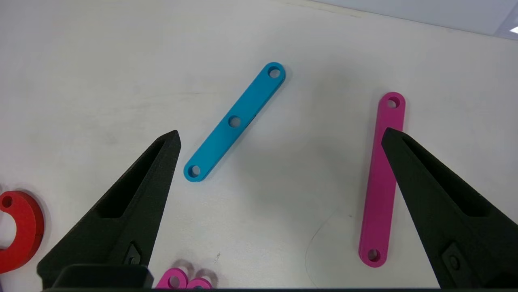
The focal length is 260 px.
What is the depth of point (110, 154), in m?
0.226
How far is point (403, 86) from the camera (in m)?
0.206
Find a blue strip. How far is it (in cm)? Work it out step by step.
Location: (261, 89)
Endpoints: (225, 114), (244, 130)
Apparent span = sqrt((244 - 225)**2 + (130 - 114)**2) = 25 px
Actual span ~ 2.0 cm
Distance = focal length * actual span / apparent span = 260 * 2.0 / 25 = 20.8 cm
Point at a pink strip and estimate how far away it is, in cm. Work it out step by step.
Location: (374, 236)
Endpoints: (371, 266), (392, 92)
Apparent span = sqrt((392 - 371)**2 + (266 - 92)**2) = 175 px
Actual span ~ 12.8 cm
Distance = focal length * actual span / apparent span = 260 * 12.8 / 175 = 19.0 cm
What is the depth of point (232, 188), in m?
0.210
